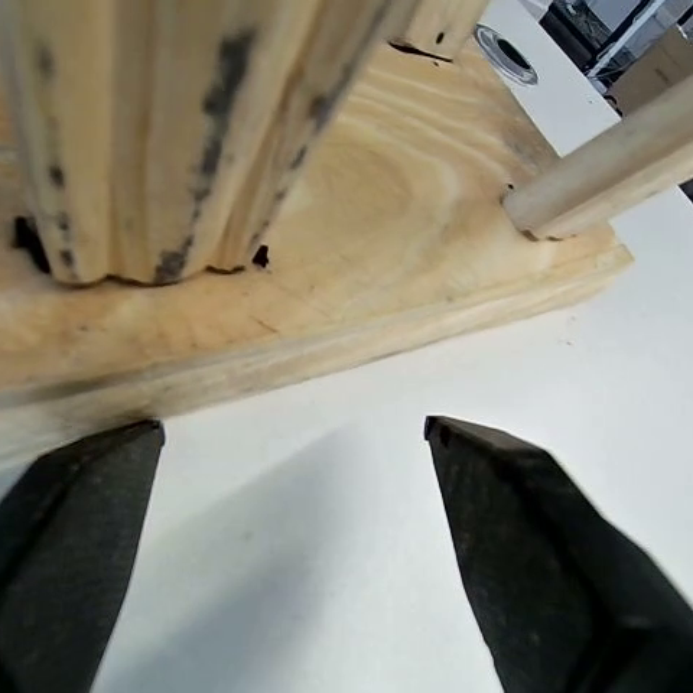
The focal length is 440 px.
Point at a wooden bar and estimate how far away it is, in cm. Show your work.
Position in the image: (682, 121)
Endpoints: (636, 113), (676, 184)
Size in pixels = sqrt((676 - 636)^2 + (184 - 113)^2) = 81 px
Real size: about 2.6 cm
Distance = focal length * real size / size in pixels = 440 * 2.6 / 81 = 14.1 cm
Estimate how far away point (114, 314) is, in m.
0.08
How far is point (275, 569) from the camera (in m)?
0.11
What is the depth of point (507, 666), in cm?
6.8
